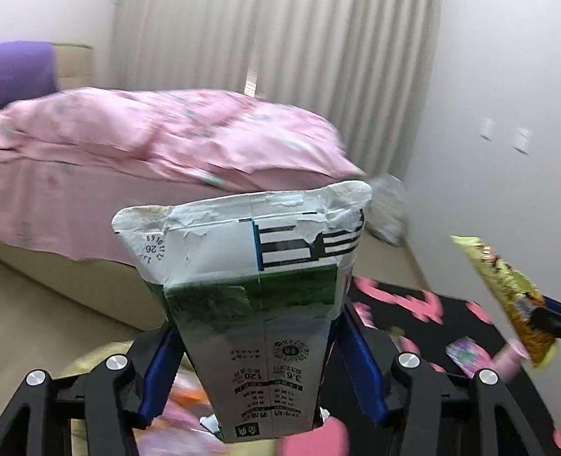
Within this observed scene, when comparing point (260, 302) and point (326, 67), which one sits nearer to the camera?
point (260, 302)

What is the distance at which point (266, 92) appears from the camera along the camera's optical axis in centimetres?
216.2

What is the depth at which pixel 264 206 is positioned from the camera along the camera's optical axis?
89 millimetres

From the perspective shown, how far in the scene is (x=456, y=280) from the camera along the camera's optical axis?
1.203 meters

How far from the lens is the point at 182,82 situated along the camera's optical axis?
219.0 centimetres

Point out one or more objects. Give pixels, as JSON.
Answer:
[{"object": "wrapper", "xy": [510, 302]}]

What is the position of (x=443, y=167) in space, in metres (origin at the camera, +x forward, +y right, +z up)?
(1.551, 1.001, 0.371)

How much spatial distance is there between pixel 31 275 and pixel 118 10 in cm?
258.5

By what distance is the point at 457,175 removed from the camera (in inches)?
54.24

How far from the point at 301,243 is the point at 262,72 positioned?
2.368m

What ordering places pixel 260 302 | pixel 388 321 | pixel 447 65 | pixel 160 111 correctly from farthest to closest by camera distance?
pixel 447 65 > pixel 160 111 > pixel 388 321 > pixel 260 302

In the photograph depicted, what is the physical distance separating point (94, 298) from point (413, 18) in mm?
2771

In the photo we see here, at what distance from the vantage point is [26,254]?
30.42 inches

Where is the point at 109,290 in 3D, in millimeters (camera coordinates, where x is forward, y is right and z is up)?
(765, -522, -189)

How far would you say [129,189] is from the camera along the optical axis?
24.39 inches

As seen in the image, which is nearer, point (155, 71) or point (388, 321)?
point (388, 321)

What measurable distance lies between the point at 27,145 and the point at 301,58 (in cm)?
200.7

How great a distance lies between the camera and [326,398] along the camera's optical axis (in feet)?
0.932
